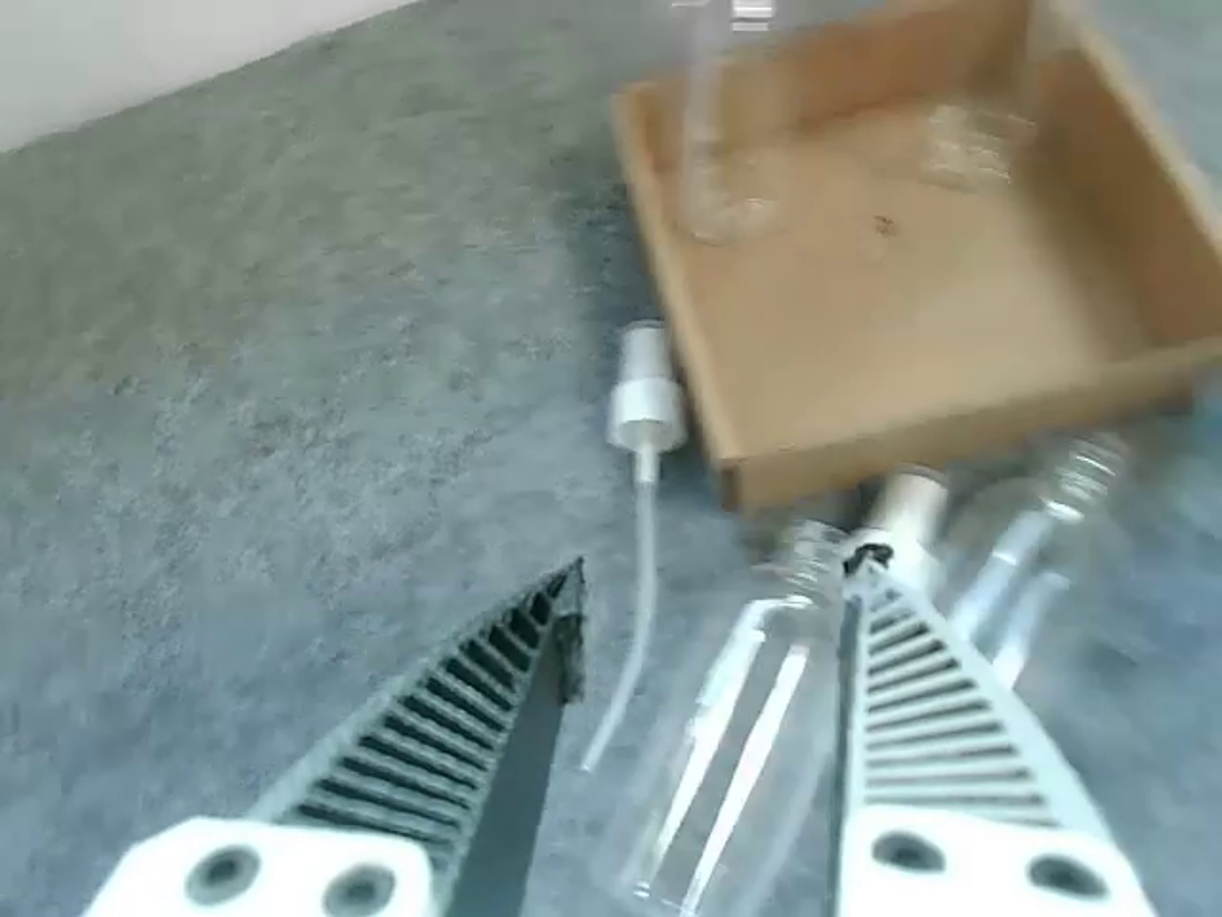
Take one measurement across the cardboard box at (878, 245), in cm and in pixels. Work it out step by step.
Real size ≈ 15.8 cm
Endpoints: (663, 302), (1189, 164)
Size in pixels = √((1189 - 663)² + (302 - 164)²) = 544 px
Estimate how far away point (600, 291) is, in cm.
31.8
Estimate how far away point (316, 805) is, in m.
0.085
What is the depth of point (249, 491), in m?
0.309
